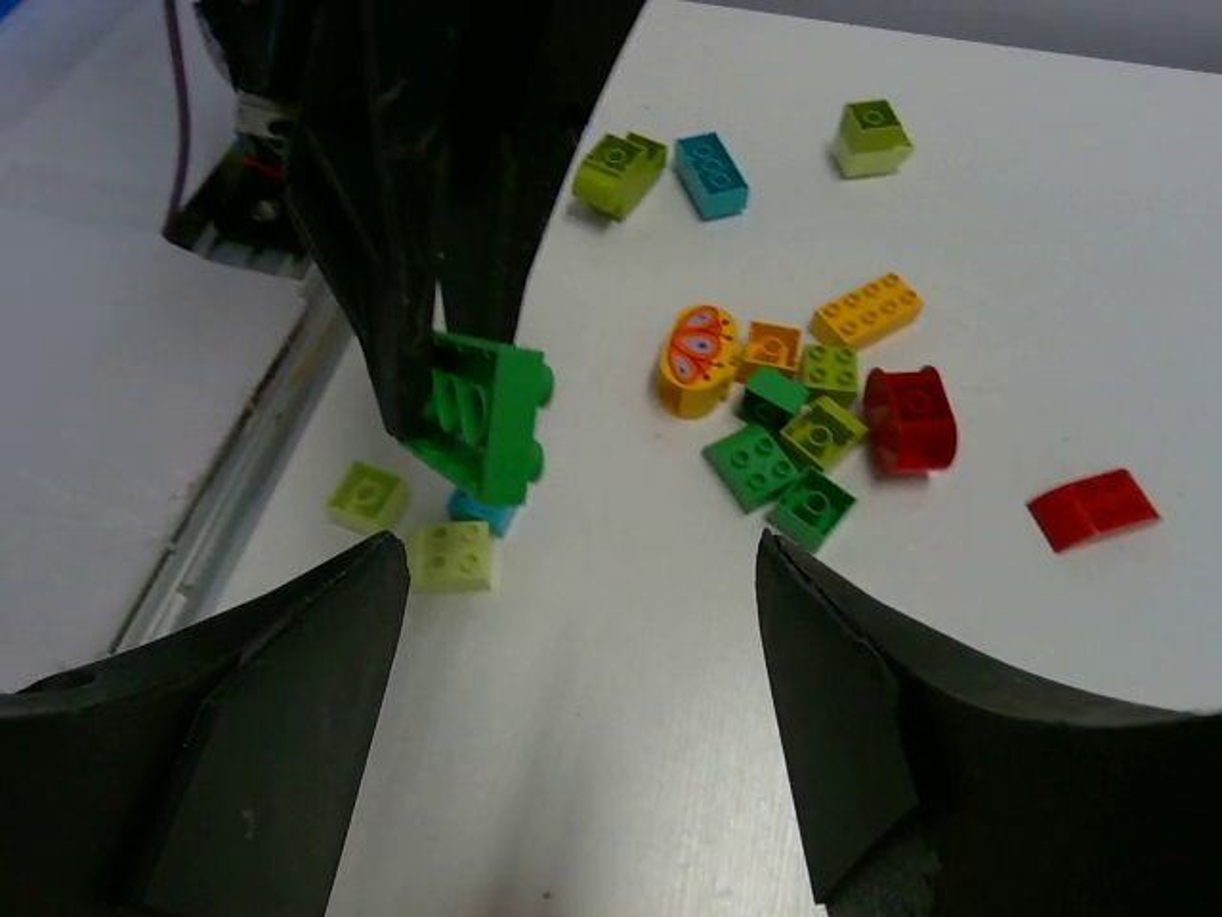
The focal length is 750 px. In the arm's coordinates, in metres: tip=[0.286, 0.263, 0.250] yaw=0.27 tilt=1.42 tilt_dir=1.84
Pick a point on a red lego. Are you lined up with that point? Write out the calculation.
Red lego: at (1083, 511)
Where the gripper would land if lowered straight down: (576, 757)
Error right in the picture ≈ 0.265 m
Error up in the picture ≈ 0.123 m
Picture right, in the arm's axes = (cos(yaw), sin(yaw)) = (cos(0.27), sin(0.27)) = (0.964, 0.267)
Picture up, in the arm's axes = (-sin(yaw), cos(yaw)) = (-0.267, 0.964)
Move = error right × picture right + error up × picture up = 0.265 × (0.964, 0.267) + 0.123 × (-0.267, 0.964) = (0.223, 0.189) m
New position = tip + move = (0.286, 0.263) + (0.223, 0.189) = (0.509, 0.452) m
Length of the move = √(0.223² + 0.189²) = 0.292 m
Lined up (within 0.02 m)? 0.292 ≥ 0.02, so no
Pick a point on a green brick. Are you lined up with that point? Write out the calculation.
Green brick: at (367, 505)
Where the gripper would land if lowered straight down: (576, 757)
Error right in the picture ≈ -0.114 m
Error up in the picture ≈ 0.120 m
Picture right, in the arm's axes = (cos(yaw), sin(yaw)) = (cos(0.27), sin(0.27)) = (0.964, 0.267)
Picture up, in the arm's axes = (-sin(yaw), cos(yaw)) = (-0.267, 0.964)
Move = error right × picture right + error up × picture up = -0.114 × (0.964, 0.267) + 0.120 × (-0.267, 0.964) = (-0.142, 0.085) m
New position = tip + move = (0.286, 0.263) + (-0.142, 0.085) = (0.144, 0.348) m
Length of the move = √((-0.142)² + 0.085²) = 0.165 m
Lined up (within 0.02 m)? 0.165 ≥ 0.02, so no
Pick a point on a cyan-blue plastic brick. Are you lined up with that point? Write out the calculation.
Cyan-blue plastic brick: at (711, 176)
Where the gripper would land if lowered straight down: (576, 757)
Error right in the picture ≈ 0.080 m
Error up in the picture ≈ 0.376 m
Picture right, in the arm's axes = (cos(yaw), sin(yaw)) = (cos(0.27), sin(0.27)) = (0.964, 0.267)
Picture up, in the arm's axes = (-sin(yaw), cos(yaw)) = (-0.267, 0.964)
Move = error right × picture right + error up × picture up = 0.080 × (0.964, 0.267) + 0.376 × (-0.267, 0.964) = (-0.023, 0.384) m
New position = tip + move = (0.286, 0.263) + (-0.023, 0.384) = (0.263, 0.647) m
Length of the move = √((-0.023)² + 0.384²) = 0.385 m
Lined up (within 0.02 m)? 0.385 ≥ 0.02, so no
